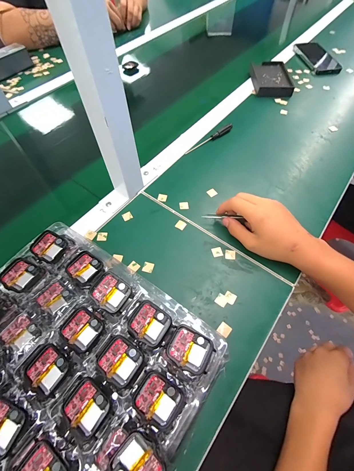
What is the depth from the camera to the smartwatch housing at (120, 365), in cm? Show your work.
Opposite edges: (133, 344), (107, 379)
Physical size across the line of sight ≈ 4.4 cm
Apparent size = √((133 - 107)² + (379 - 344)²) = 44 px
Focal length ≈ 230 px
Distance = focal length · physical size / apparent size = 230 · 4.4 / 44 = 23.0 cm
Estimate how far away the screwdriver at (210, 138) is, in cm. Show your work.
Opposite edges: (185, 154), (232, 126)
Physical size across the line of sight ≈ 11.9 cm
Apparent size = √((232 - 185)² + (154 - 126)²) = 55 px
Distance = focal length · physical size / apparent size = 230 · 11.9 / 55 = 49.8 cm
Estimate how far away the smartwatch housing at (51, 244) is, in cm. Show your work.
Opposite edges: (36, 239), (62, 255)
Physical size across the line of sight ≈ 4.0 cm
Apparent size = √((62 - 36)² + (255 - 239)²) = 31 px
Distance = focal length · physical size / apparent size = 230 · 4.0 / 31 = 29.7 cm
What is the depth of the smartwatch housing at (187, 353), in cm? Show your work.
Opposite edges: (170, 341), (209, 361)
Physical size across the line of sight ≈ 4.5 cm
Apparent size = √((209 - 170)² + (361 - 341)²) = 44 px
Distance = focal length · physical size / apparent size = 230 · 4.5 / 44 = 23.5 cm
